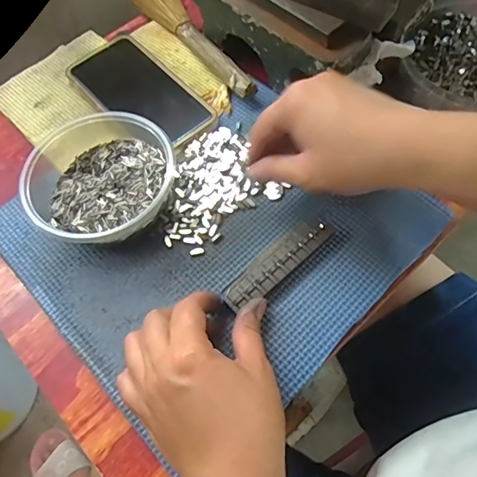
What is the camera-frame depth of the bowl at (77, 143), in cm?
35.9
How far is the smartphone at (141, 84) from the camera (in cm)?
42.0
